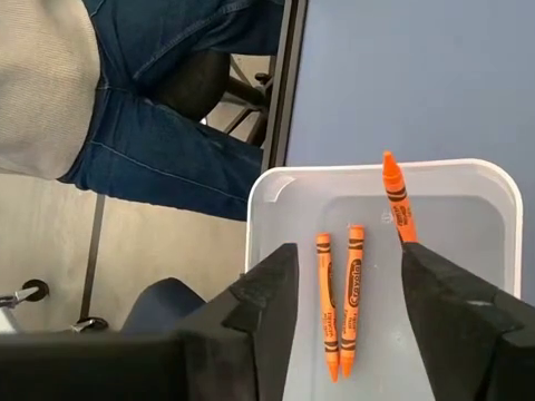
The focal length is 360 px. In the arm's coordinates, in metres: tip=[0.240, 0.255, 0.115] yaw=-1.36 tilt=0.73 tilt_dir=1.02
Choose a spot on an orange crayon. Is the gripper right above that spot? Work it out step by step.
Orange crayon: pixel (348, 343)
Going straight down, the gripper lands at: (443, 251)
Offset right in the image ≈ -0.055 m
Offset up in the image ≈ -0.055 m
Image right, in the arm's axes = (cos(yaw), sin(yaw)) = (cos(-1.36), sin(-1.36)) = (0.209, -0.978)
Image up, in the arm's axes = (-sin(yaw), cos(yaw)) = (0.978, 0.209)
Move = offset right × image right + offset up × image up = -0.055 × (0.209, -0.978) + (-0.055) × (0.978, 0.209) = (-0.065, 0.042) m
Target = tip + move = (0.240, 0.255) + (-0.065, 0.042) = (0.175, 0.297) m
Distance to move = √((-0.065)² + 0.042²) = 0.077 m
Lined up (within 0.02 m)? 0.077 ≥ 0.02, so no
